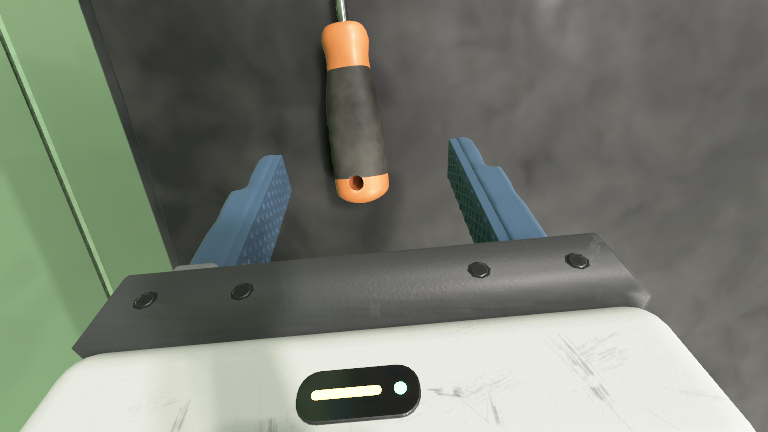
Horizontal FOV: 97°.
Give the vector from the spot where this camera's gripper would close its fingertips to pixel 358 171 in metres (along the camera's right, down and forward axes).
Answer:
(-0.007, -0.002, 0.035)

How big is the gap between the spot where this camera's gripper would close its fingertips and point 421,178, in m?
0.076

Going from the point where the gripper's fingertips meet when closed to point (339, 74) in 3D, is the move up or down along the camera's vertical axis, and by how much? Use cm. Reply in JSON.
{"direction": "up", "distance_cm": 5.5}

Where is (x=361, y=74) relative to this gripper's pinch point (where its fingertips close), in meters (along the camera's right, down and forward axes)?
(-0.005, -0.055, 0.027)

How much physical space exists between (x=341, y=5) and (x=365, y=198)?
10.8 cm

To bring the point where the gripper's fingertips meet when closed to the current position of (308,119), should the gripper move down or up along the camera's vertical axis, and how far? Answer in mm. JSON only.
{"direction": "up", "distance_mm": 38}

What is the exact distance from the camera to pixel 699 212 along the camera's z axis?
0.240m

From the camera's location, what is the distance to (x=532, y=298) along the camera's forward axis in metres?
0.065

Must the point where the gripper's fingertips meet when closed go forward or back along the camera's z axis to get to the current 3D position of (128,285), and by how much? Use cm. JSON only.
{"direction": "back", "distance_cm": 8.5}

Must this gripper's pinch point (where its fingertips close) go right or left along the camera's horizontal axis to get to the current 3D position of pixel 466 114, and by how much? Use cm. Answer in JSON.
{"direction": "right", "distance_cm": 6.1}

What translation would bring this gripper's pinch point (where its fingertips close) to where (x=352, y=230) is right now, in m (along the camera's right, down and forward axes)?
(-0.014, 0.034, 0.077)

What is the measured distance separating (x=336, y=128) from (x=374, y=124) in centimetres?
2.2

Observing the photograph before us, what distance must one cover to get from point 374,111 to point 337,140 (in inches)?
1.05

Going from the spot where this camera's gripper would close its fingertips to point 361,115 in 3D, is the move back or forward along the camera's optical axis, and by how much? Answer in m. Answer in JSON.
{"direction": "forward", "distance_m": 0.029}

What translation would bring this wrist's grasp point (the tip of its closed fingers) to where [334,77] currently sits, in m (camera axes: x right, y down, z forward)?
(-0.020, -0.053, 0.029)

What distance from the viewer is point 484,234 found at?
111mm

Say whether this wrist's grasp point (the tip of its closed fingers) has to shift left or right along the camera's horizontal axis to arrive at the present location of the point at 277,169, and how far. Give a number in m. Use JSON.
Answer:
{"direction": "left", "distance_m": 0.038}

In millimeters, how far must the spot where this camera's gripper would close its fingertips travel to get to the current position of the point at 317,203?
82

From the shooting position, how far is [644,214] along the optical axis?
24.0cm

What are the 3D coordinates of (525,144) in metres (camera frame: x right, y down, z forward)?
(0.094, -0.047, 0.226)
